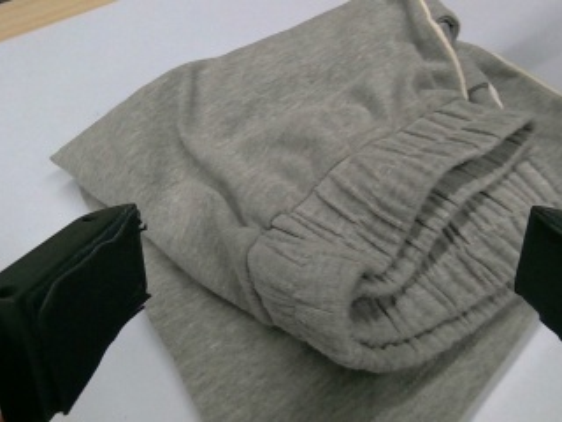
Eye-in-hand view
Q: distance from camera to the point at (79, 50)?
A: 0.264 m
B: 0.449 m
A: A
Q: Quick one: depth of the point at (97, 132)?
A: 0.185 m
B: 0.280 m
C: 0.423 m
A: A
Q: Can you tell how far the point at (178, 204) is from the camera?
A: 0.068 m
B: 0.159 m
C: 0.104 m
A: B
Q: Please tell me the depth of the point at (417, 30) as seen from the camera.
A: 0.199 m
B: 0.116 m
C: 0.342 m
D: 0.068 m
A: A
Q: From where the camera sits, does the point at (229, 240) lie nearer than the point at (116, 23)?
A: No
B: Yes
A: B
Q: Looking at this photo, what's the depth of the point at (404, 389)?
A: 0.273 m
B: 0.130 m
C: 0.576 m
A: B
